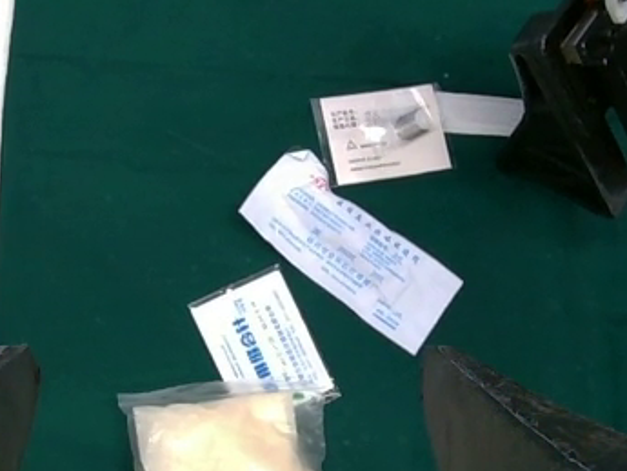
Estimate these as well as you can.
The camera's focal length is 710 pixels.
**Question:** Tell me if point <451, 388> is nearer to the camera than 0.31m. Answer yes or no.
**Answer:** Yes

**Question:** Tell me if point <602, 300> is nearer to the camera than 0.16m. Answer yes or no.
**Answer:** No

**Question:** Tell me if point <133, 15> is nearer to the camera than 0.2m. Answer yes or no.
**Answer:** No

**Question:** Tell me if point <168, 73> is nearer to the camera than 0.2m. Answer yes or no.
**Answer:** No

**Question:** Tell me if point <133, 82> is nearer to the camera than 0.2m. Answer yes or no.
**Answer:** No

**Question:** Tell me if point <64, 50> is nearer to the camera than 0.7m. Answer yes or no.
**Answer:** Yes

